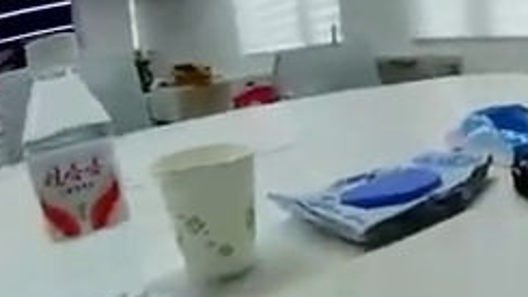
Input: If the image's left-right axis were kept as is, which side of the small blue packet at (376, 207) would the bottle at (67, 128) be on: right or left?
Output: Left
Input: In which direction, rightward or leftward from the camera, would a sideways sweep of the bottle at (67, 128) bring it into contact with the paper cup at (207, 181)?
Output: Rightward
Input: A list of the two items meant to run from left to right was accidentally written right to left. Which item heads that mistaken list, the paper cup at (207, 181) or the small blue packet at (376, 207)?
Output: The small blue packet
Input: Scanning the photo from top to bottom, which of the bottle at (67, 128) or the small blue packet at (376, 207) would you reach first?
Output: The bottle
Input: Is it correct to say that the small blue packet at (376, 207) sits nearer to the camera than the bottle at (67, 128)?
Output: No
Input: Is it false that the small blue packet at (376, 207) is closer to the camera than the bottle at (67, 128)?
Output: Yes
